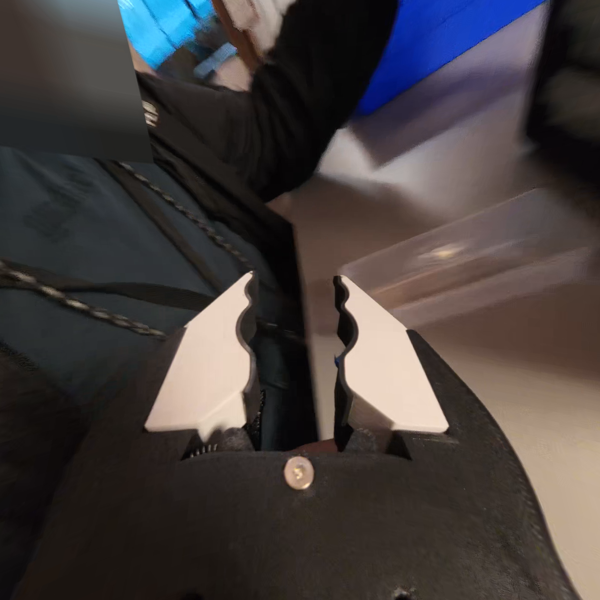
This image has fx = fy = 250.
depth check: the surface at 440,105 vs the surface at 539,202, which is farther The surface at 440,105
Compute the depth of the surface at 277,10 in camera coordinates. 4231 mm
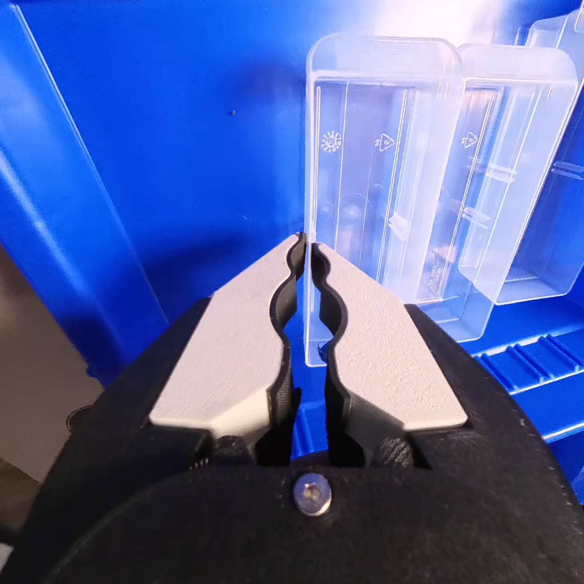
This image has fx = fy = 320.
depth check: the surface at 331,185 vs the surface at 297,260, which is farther The surface at 331,185
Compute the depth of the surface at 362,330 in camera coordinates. 87 mm
